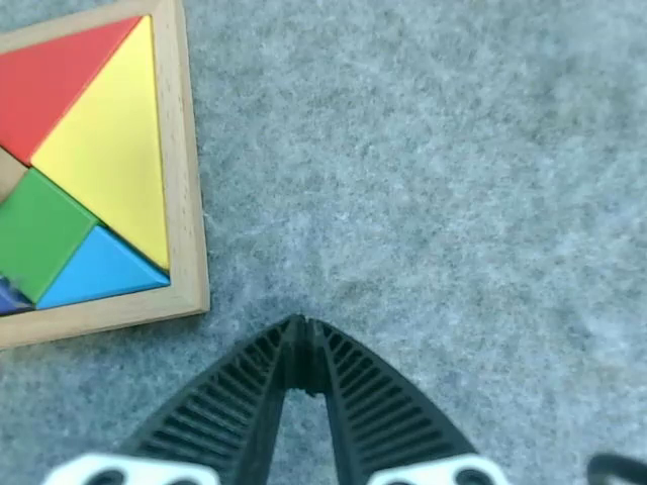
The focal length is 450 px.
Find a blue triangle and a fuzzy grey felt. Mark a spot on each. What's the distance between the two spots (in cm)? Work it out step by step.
Blue triangle: at (104, 268), depth ≈ 14.9 cm
Fuzzy grey felt: at (423, 167), depth ≈ 15.1 cm
Gap across the image ≈ 10.9 cm
Depth gap = 15.1 - 14.9 = 0.2 cm
Distance = √(gap across the image² + depth gap²) = √(10.9² + 0.2²) = 10.9 cm
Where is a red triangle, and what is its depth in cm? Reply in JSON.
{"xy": [43, 76], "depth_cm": 16.8}
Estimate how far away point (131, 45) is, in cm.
16.6
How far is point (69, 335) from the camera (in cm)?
14.9
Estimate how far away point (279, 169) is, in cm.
15.8
